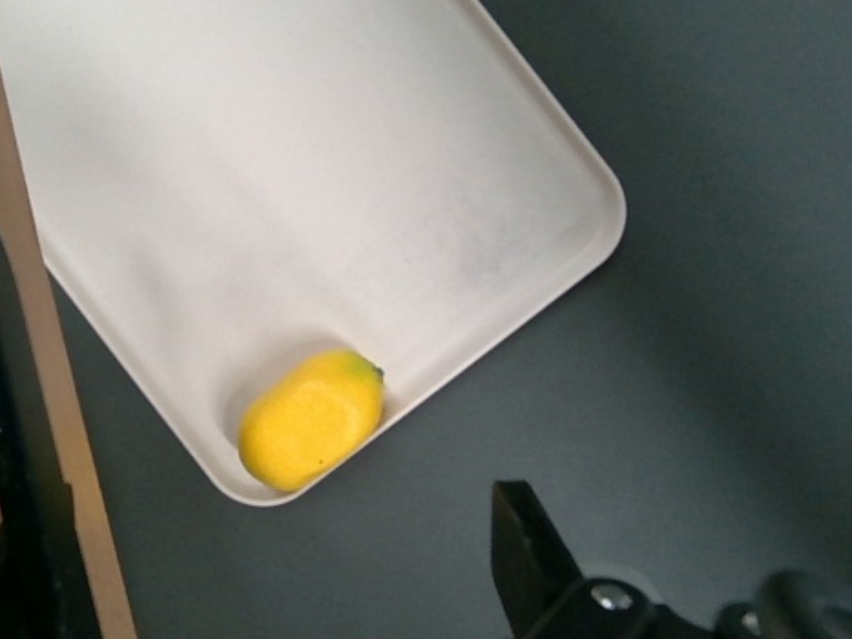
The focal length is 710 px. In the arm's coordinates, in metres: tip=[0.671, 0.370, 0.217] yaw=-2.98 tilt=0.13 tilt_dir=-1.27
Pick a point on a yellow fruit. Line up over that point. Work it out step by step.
Yellow fruit: pixel (311, 422)
Going straight down, the gripper lands at: (313, 359)
Offset right in the picture ≈ -0.002 m
Offset up in the picture ≈ -0.029 m
Picture right, in the arm's axes = (cos(yaw), sin(yaw)) = (cos(-2.98), sin(-2.98)) = (-0.987, -0.161)
Picture up, in the arm's axes = (-sin(yaw), cos(yaw)) = (0.161, -0.987)
Move = offset right * picture right + offset up * picture up = -0.002 * (-0.987, -0.161) + (-0.029) * (0.161, -0.987) = (-0.003, 0.029) m
New position = tip + move = (0.671, 0.370) + (-0.003, 0.029) = (0.668, 0.399) m
Distance to move = sqrt((-0.003)^2 + 0.029^2) = 0.029 m
Lined up before the move (within 0.02 m)? 0.029 >= 0.02, so no
